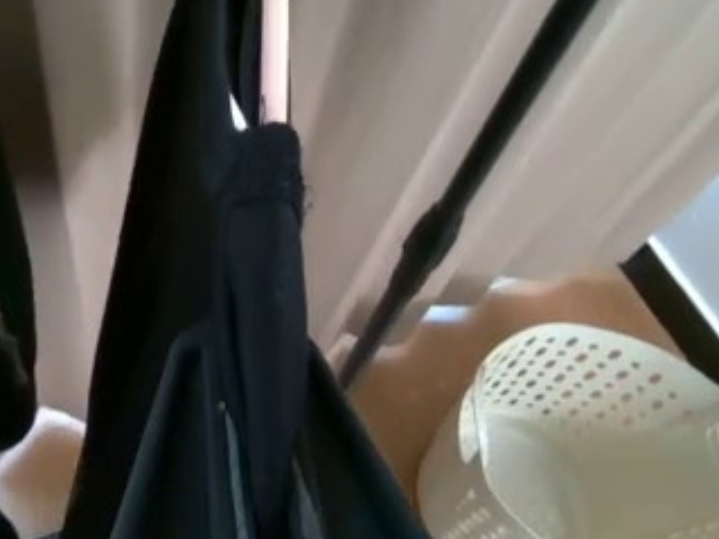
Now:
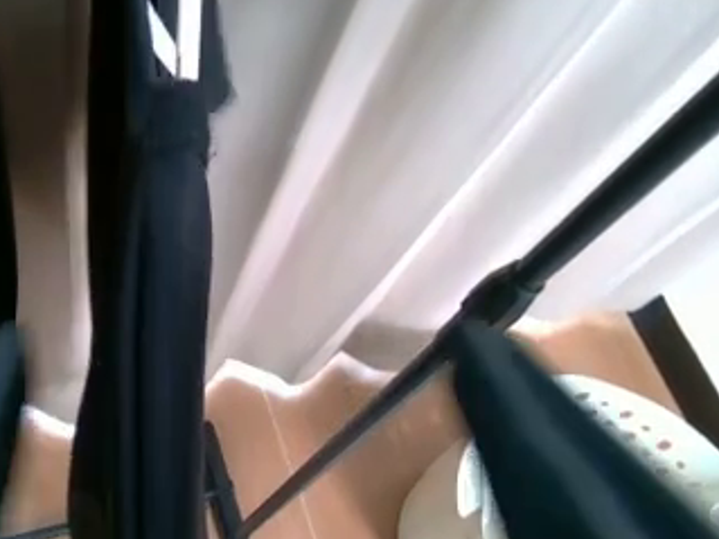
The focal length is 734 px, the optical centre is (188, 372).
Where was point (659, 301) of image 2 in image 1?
[646, 249]
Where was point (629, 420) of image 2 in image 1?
[619, 359]
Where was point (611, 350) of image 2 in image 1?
[605, 302]
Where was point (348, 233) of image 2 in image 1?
[330, 210]
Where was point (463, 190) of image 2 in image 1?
[428, 159]
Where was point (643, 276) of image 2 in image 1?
[628, 225]
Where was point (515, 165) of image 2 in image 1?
[473, 131]
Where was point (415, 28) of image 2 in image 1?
[357, 19]
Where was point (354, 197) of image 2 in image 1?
[330, 176]
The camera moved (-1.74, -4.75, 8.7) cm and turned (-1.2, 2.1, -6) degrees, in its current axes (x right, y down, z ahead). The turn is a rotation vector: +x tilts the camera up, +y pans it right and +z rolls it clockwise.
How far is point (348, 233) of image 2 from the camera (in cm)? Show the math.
Same point in image 1: (330, 210)
Lens distortion: small
Corrected for the turn = (330, 210) rotated by (1.2, -2.1, 6) degrees = (320, 209)
Shift in x = 320 - 348 = -28 px
Pixels from centre = 320 - 188 = 132 px
Depth = (focal length * move right - pixels from centre * move ahead) / shift = (734 * (-1.74) - 132 * 8.7) / (-28) = (-1277.16 - 1148.4) / (-28) = -2425.56 / (-28) = 86.6 cm
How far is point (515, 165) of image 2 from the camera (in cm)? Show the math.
Same point in image 1: (473, 131)
Lens distortion: small
Corrected for the turn = (473, 131) rotated by (1.2, -2.1, 6) degrees = (468, 147)
Shift in x = 468 - 515 = -47 px
Pixels from centre = 468 - 188 = 280 px
Depth = (focal length * move right - pixels from centre * move ahead) / shift = (734 * (-1.74) - 280 * 8.7) / (-47) = (-1277.16 - 2436) / (-47) = -3713.16 / (-47) = 79.0 cm
